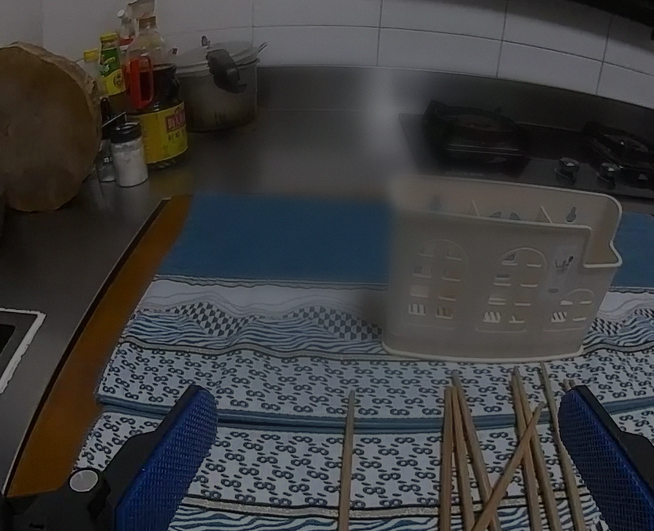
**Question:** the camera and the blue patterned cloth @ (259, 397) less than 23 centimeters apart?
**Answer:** No.

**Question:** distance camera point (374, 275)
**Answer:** 45.5 centimeters.

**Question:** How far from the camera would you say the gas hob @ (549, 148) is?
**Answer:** 88.5 centimeters.

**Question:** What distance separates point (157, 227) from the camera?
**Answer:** 56.9 centimeters.

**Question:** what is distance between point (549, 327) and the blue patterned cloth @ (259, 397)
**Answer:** 24.6 centimeters.

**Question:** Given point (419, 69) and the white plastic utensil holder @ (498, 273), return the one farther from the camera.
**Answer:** Point (419, 69).

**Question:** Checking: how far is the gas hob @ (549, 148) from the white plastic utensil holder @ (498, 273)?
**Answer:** 76.8 centimeters.

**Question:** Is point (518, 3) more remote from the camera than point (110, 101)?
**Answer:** Yes.

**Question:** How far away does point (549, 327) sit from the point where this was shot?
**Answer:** 32.2 centimeters.

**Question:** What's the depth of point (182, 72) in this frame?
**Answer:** 80.9 centimeters.

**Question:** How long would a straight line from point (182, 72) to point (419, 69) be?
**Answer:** 58.5 centimeters.

